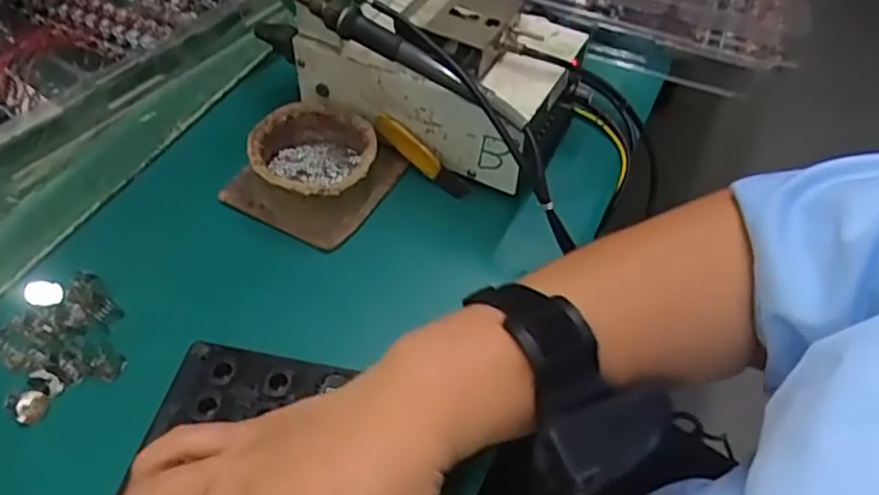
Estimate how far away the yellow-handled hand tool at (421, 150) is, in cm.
48.0
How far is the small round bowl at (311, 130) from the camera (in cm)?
46.8
